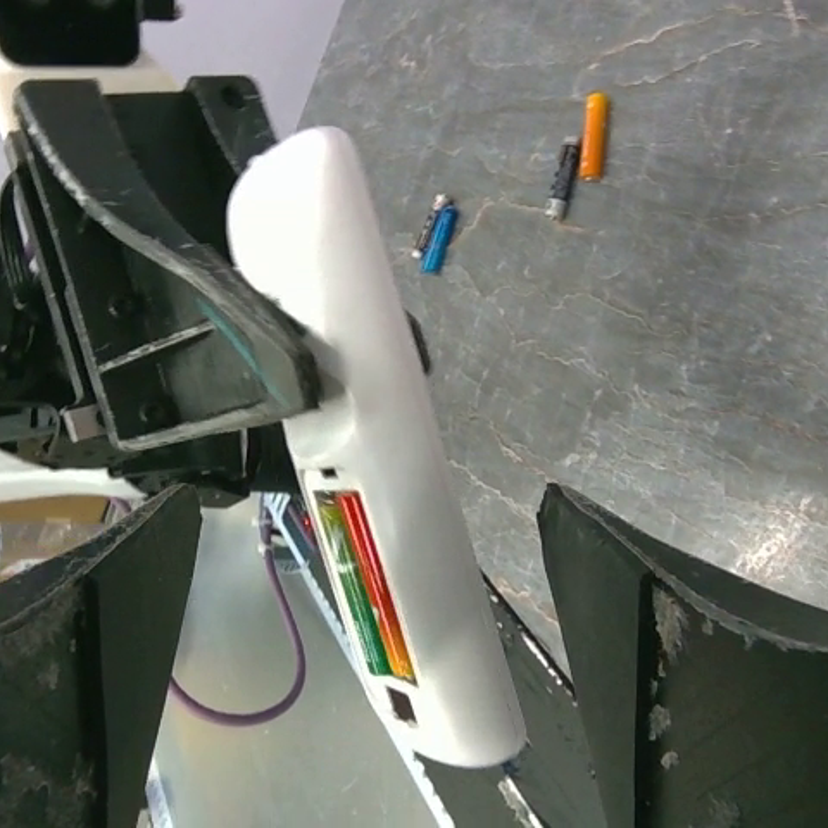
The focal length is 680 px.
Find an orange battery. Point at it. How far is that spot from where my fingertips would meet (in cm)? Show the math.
Where the fingertips would meet: at (366, 497), depth ≈ 14.9 cm
Orange battery: at (592, 159), depth ≈ 34.0 cm
Forward = object depth - fingertip depth = 34.0 - 14.9 = 19.1 cm
Right of the fingertips ≈ 11.2 cm
Down from the fingertips ≈ -14.7 cm
Total distance = sqrt(forward^2 + right^2 + down^2) = sqrt(19.1^2 + 11.2^2 + (-14.7)^2) = 26.6 cm
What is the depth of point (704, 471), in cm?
28.6
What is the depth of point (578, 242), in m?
0.349
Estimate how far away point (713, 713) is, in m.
0.074
